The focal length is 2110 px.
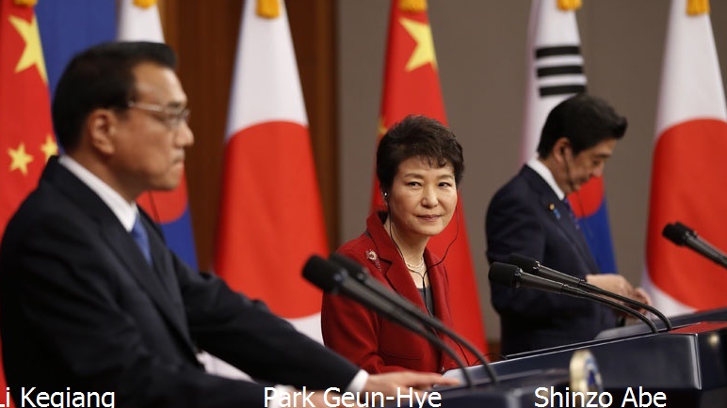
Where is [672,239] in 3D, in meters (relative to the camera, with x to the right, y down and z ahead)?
(0.99, 0.11, 6.72)

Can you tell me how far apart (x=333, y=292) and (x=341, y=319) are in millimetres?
1423

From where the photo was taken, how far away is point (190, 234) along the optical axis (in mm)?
9025

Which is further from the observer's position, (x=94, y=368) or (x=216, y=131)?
(x=216, y=131)

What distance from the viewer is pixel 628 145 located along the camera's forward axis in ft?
40.7

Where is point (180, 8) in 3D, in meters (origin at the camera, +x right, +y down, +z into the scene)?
(-1.05, -1.12, 12.06)

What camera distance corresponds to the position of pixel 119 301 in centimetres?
351

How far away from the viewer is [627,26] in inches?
490

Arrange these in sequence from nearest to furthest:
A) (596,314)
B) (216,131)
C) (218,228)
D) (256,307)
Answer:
(256,307) < (596,314) < (218,228) < (216,131)

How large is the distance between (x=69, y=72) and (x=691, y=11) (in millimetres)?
7008

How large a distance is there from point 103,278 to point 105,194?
0.27 metres

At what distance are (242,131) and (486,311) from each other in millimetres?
3678

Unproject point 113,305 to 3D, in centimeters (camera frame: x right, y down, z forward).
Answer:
(-40, 16, 340)

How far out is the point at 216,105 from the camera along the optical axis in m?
12.3

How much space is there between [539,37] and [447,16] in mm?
2613

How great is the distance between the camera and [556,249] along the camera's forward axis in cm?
709

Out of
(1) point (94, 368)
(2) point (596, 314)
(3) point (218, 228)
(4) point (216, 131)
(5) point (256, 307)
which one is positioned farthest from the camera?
(4) point (216, 131)

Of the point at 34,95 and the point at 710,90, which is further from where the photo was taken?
the point at 710,90

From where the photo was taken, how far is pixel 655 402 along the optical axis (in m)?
4.65

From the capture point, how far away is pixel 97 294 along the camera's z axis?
11.1ft

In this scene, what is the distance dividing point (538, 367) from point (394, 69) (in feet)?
16.8

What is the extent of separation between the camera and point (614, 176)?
12.5 metres

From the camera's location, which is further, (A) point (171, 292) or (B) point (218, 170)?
(B) point (218, 170)
